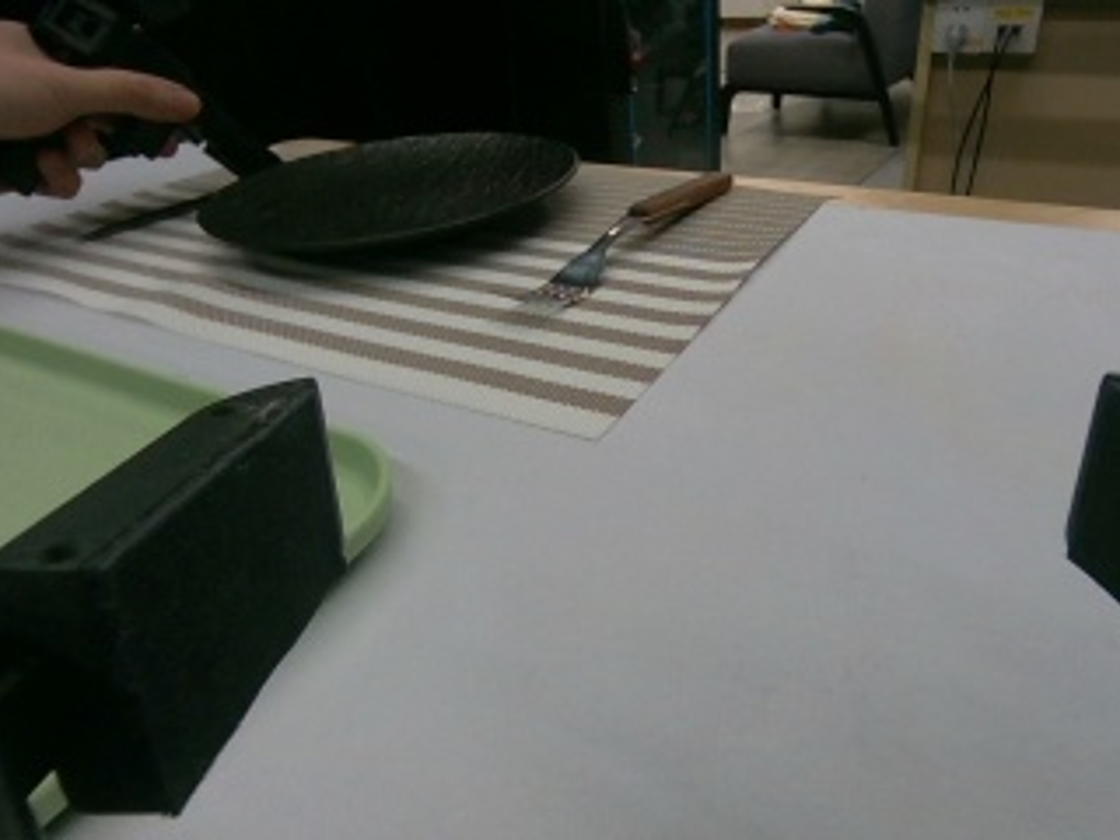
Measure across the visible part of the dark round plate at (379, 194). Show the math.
Actual size ≈ 20.4 cm
Edges: (203, 229), (574, 155)
Apparent size = √((574 − 203)² + (229 − 155)²) = 378 px
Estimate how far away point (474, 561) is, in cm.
20.1
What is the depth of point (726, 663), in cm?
16.8
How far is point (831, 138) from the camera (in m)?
3.327
